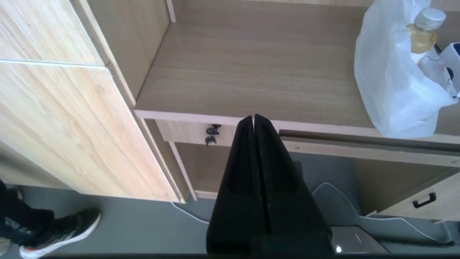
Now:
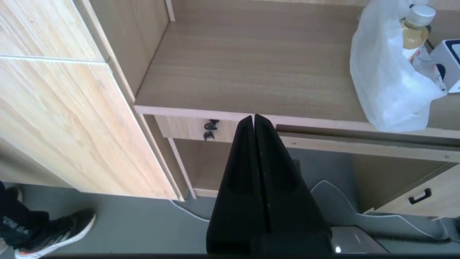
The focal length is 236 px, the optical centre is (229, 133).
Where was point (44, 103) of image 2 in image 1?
[43, 106]
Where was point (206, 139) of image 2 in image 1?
[208, 143]
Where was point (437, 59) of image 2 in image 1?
[446, 63]
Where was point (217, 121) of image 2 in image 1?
[219, 126]
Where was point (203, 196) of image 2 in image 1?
[203, 198]
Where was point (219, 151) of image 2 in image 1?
[220, 155]
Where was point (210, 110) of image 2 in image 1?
[212, 115]
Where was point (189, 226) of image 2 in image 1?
[190, 229]
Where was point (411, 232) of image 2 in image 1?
[414, 235]
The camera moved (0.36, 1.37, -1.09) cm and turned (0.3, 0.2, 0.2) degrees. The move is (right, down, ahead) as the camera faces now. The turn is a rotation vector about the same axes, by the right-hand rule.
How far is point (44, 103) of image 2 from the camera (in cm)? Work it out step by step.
In image 1: (43, 106)
Lens distortion: small
Without the rotation = (43, 106) rotated by (-0.3, -0.2, -0.2) degrees = (42, 108)
Parallax in y = 108 − 103 = 5 px, too small to triangulate
Estimated depth ≈ 54.7 cm
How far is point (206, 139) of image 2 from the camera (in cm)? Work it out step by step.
In image 1: (208, 143)
Lens distortion: small
Without the rotation = (208, 143) rotated by (-0.3, -0.2, -0.2) degrees = (207, 144)
Parallax in y = 144 − 139 = 5 px, too small to triangulate
Estimated depth ≈ 59.6 cm
